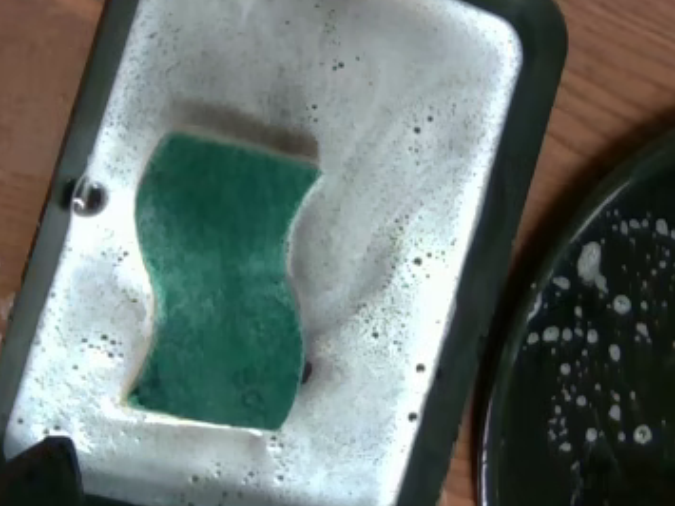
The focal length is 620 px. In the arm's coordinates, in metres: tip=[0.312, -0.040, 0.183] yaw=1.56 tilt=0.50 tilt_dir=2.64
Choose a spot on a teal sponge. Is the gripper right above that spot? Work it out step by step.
Teal sponge: at (223, 282)
Spot straight below the gripper: (226, 329)
Error right in the picture ~ -0.001 m
Error up in the picture ~ 0.019 m
Picture right, in the arm's axes = (cos(yaw), sin(yaw)) = (cos(1.56), sin(1.56)) = (0.011, 1.000)
Picture up, in the arm's axes = (-sin(yaw), cos(yaw)) = (-1.000, 0.011)
Move = error right * picture right + error up * picture up = -0.001 * (0.011, 1.000) + 0.019 * (-1.000, 0.011) = (-0.019, -0.001) m
New position = tip + move = (0.312, -0.040) + (-0.019, -0.001) = (0.293, -0.041) m
Distance to move = sqrt((-0.019)**2 + (-0.001)**2) = 0.019 m
Lined up (within 0.02 m)? 0.019 < 0.02, so yes
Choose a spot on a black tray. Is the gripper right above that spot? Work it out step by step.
Black tray: at (611, 349)
Spot straight below the gripper: (226, 329)
Error right in the picture ~ 0.201 m
Error up in the picture ~ -0.017 m
Picture right, in the arm's axes = (cos(yaw), sin(yaw)) = (cos(1.56), sin(1.56)) = (0.011, 1.000)
Picture up, in the arm's axes = (-sin(yaw), cos(yaw)) = (-1.000, 0.011)
Move = error right * picture right + error up * picture up = 0.201 * (0.011, 1.000) + (-0.017) * (-1.000, 0.011) = (0.019, 0.201) m
New position = tip + move = (0.312, -0.040) + (0.019, 0.201) = (0.331, 0.161) m
Distance to move = sqrt(0.019**2 + 0.201**2) = 0.202 m
Lined up (within 0.02 m)? 0.202 >= 0.02, so no
